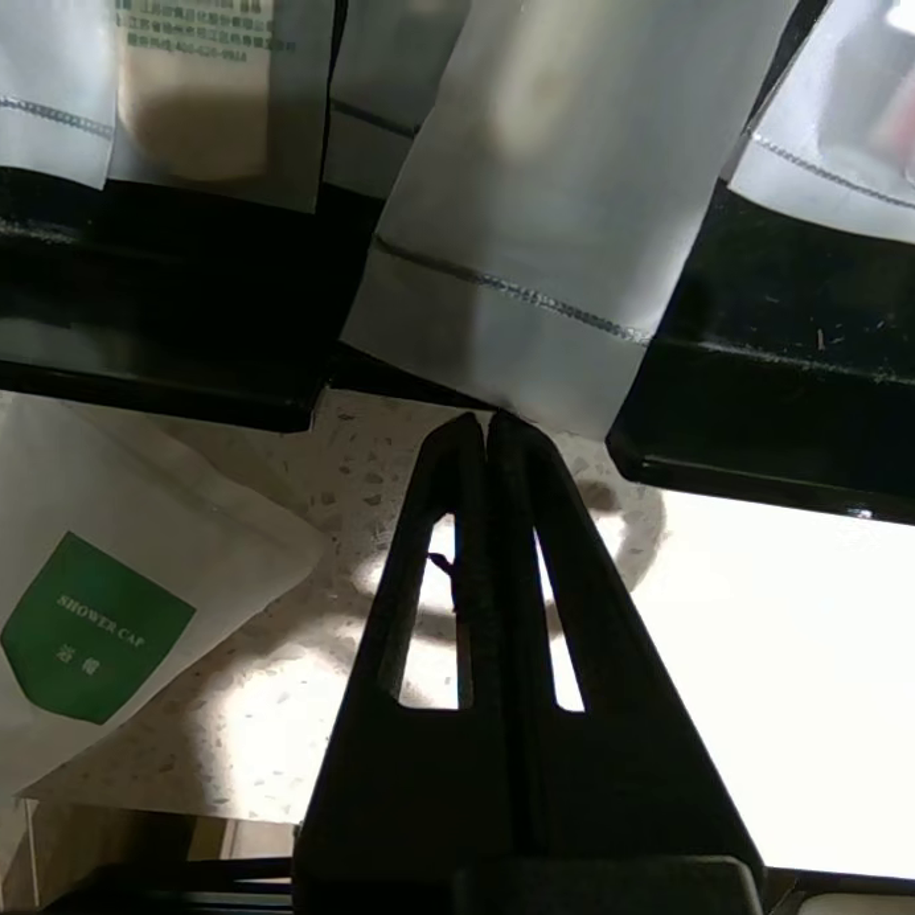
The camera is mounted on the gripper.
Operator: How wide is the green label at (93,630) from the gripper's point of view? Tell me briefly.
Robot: The width of the green label at (93,630) is 2.6 centimeters.
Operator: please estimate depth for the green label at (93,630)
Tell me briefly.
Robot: The distance from the camera to the green label at (93,630) is 15.2 centimeters.
